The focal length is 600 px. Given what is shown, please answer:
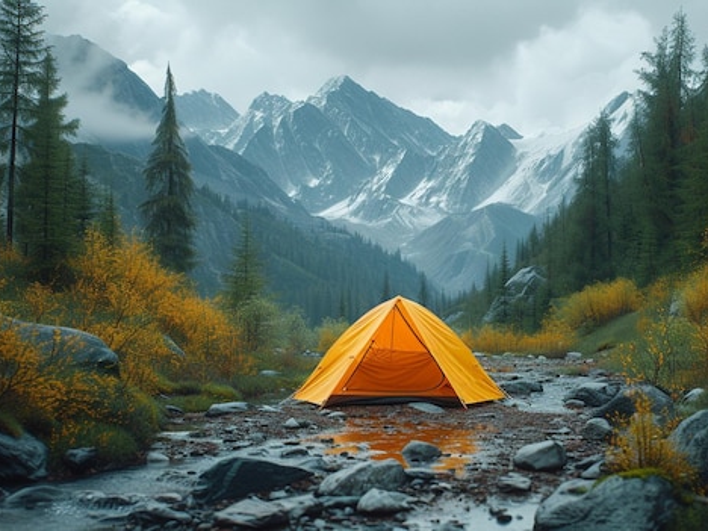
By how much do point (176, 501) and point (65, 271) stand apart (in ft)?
68.2

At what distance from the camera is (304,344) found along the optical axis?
41479mm

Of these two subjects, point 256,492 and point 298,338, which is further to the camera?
point 298,338

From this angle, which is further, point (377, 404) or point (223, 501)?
point (377, 404)

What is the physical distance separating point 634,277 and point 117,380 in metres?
37.5

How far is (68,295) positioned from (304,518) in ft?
59.3

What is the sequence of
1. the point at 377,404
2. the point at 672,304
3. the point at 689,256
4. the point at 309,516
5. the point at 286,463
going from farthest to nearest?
the point at 689,256 > the point at 672,304 > the point at 377,404 > the point at 286,463 > the point at 309,516

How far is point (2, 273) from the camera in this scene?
24507mm

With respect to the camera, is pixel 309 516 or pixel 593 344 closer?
pixel 309 516

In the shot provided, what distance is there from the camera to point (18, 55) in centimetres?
2957

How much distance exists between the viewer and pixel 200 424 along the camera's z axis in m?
13.9

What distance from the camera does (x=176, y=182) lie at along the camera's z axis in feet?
125

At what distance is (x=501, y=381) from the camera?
849 inches

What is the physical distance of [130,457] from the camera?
33.5 feet

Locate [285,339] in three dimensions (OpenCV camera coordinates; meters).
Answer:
(-3.72, 4.04, 33.27)

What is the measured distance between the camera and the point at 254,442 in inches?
467

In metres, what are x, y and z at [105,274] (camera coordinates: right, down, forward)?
(-8.17, 0.30, 20.50)

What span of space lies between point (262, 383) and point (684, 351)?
1277 cm

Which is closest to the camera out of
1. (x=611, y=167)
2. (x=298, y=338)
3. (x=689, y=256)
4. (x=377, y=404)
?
(x=377, y=404)

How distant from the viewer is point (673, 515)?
19.9 ft

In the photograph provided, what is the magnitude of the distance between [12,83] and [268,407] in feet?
75.4

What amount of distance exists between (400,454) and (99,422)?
17.0 feet

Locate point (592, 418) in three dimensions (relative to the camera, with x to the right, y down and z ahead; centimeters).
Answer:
(506, 324, 1255)
